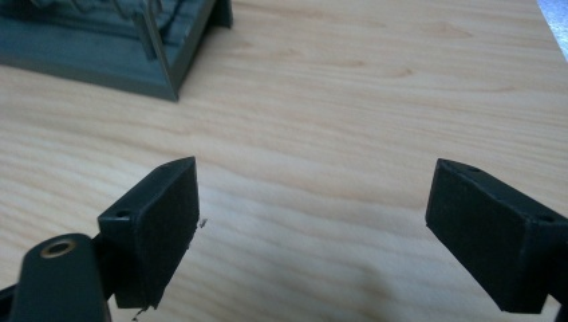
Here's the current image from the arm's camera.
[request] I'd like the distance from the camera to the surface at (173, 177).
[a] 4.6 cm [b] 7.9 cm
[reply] [b] 7.9 cm
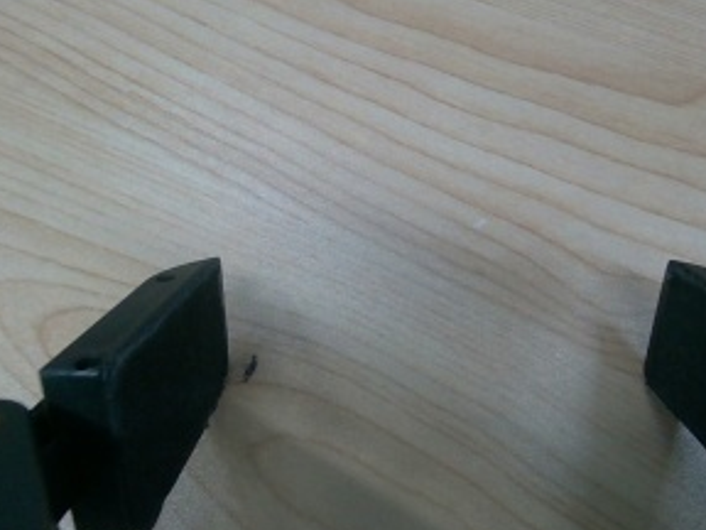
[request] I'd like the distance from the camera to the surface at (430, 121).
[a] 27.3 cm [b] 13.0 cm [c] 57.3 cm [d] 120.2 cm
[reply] [b] 13.0 cm
